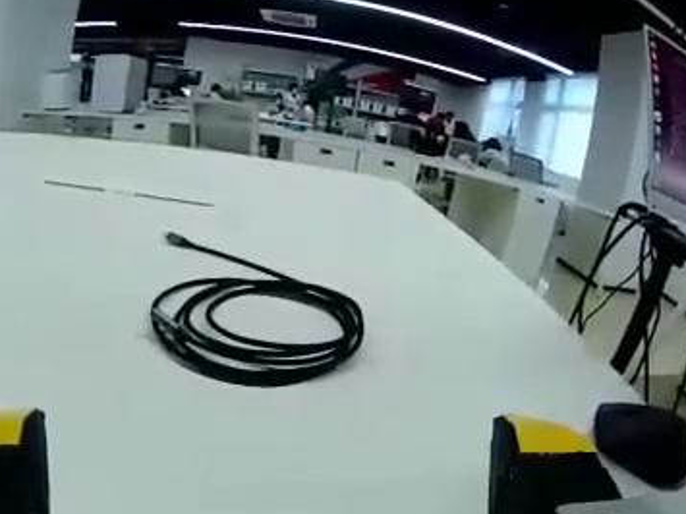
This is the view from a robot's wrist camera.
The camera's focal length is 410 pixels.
Less than 0.7 m from the camera: is that where pixel <563, 362> is? Answer: Yes
Less than 2 m from the camera: is that where pixel <298, 190> is? Answer: Yes
Less than 10 m from the camera: is that where pixel <443, 55> is? Answer: Yes
Less than 3.3 m from the camera: is that where pixel <520, 145> is? Answer: No
Less than 0.2 m from the camera: is that where pixel <37, 252> is? Answer: No
Less than 2 m from the camera: is that where pixel <116, 31> is? Answer: No
